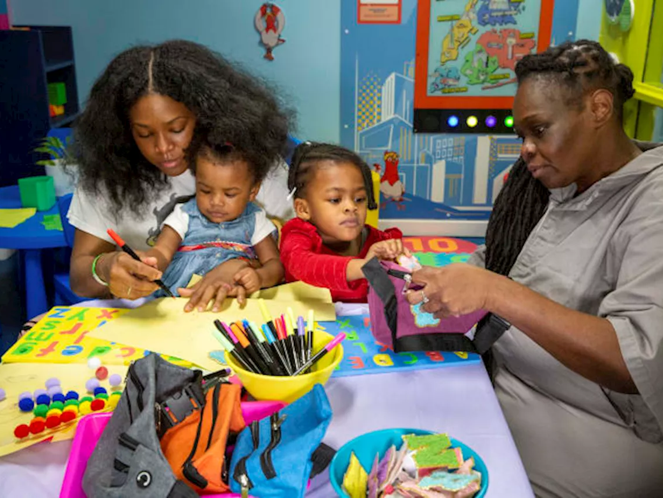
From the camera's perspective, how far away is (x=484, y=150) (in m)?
4.23

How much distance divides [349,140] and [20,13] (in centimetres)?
203

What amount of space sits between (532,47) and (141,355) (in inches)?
136

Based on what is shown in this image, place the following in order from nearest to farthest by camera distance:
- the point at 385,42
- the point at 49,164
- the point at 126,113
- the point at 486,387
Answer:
the point at 486,387, the point at 126,113, the point at 49,164, the point at 385,42

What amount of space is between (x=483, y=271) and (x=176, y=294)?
29.2 inches

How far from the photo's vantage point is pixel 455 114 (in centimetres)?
419

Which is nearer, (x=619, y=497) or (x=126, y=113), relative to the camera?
(x=619, y=497)

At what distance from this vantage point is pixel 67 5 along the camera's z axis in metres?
4.02

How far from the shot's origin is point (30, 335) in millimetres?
1329

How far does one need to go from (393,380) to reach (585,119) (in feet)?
1.96

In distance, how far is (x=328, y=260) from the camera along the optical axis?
1501mm

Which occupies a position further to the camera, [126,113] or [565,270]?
[126,113]

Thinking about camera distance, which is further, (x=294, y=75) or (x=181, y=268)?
(x=294, y=75)

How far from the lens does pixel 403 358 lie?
4.13ft

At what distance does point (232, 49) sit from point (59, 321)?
9.79 ft

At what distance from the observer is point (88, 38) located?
4.09 m

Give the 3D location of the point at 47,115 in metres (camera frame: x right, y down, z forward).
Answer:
(-1.51, -0.71, 3.75)

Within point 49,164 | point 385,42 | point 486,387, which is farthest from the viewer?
point 385,42

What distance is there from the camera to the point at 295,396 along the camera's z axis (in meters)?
1.04

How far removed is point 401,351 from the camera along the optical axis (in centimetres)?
127

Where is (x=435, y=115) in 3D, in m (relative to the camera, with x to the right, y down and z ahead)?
(0.62, -0.79, 4.19)

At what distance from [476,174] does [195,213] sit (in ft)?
9.57

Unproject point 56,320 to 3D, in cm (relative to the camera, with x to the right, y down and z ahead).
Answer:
(-55, 14, 140)
